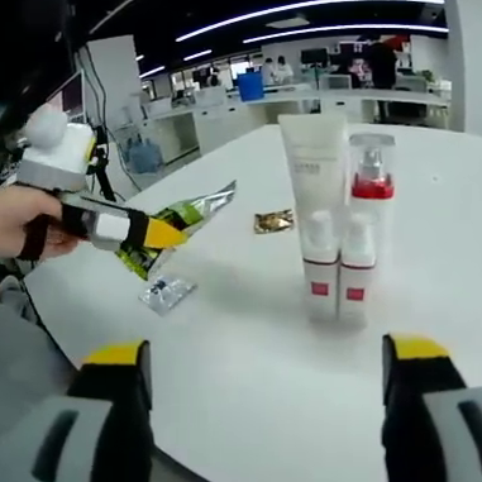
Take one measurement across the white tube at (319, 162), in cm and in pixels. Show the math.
Physical span ~ 5.0 cm
Opposite edges: (290, 168), (346, 158)
Span in the image = sqrt((346 - 290)**2 + (168 - 158)**2) = 57 px
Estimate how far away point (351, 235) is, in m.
0.192
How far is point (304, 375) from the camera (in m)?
0.200
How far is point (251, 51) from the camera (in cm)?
491.0
